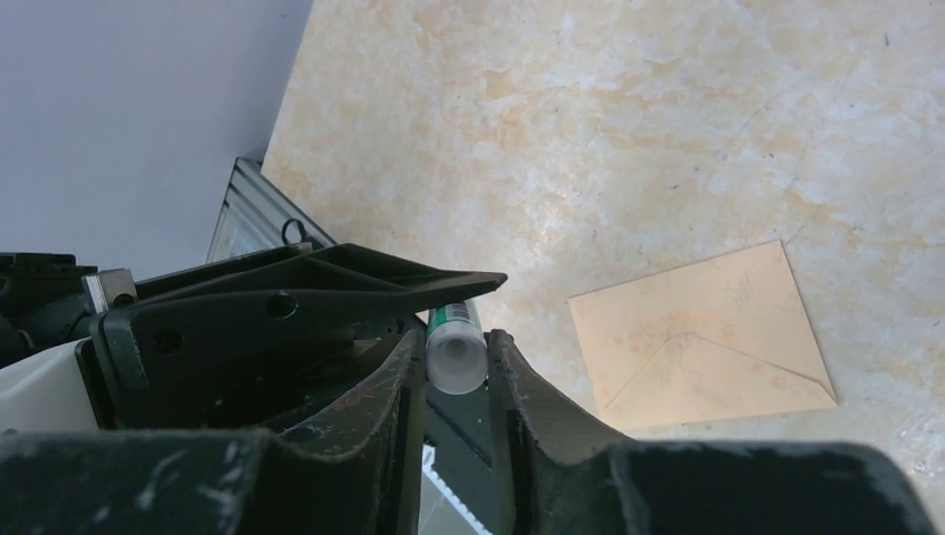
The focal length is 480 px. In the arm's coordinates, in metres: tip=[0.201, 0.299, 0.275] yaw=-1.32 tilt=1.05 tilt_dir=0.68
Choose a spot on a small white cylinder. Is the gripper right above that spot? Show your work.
Small white cylinder: pixel (457, 359)
Spot straight below the gripper: (669, 310)
Gap right in the picture ≈ 0.001 m
Gap up in the picture ≈ -0.007 m
Picture right, in the arm's axes = (cos(yaw), sin(yaw)) = (cos(-1.32), sin(-1.32)) = (0.248, -0.969)
Picture up, in the arm's axes = (-sin(yaw), cos(yaw)) = (0.969, 0.248)
Move = gap right × picture right + gap up × picture up = 0.001 × (0.248, -0.969) + (-0.007) × (0.969, 0.248) = (-0.007, -0.003) m
Goal = tip + move = (0.201, 0.299) + (-0.007, -0.003) = (0.194, 0.296) m
Length of the move = √((-0.007)² + (-0.003)²) = 0.008 m
Lined up (within 0.02 m)? 0.008 < 0.02, so yes
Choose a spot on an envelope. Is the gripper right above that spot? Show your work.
Envelope: pixel (700, 350)
Spot straight below the gripper: (669, 310)
Gap right in the picture ≈ 0.021 m
Gap up in the picture ≈ -0.028 m
Picture right, in the arm's axes = (cos(yaw), sin(yaw)) = (cos(-1.32), sin(-1.32)) = (0.248, -0.969)
Picture up, in the arm's axes = (-sin(yaw), cos(yaw)) = (0.969, 0.248)
Move = gap right × picture right + gap up × picture up = 0.021 × (0.248, -0.969) + (-0.028) × (0.969, 0.248) = (-0.022, -0.027) m
Goal = tip + move = (0.201, 0.299) + (-0.022, -0.027) = (0.179, 0.272) m
Length of the move = √((-0.022)² + (-0.027)²) = 0.035 m
Lined up (within 0.02 m)? 0.035 ≥ 0.02, so no
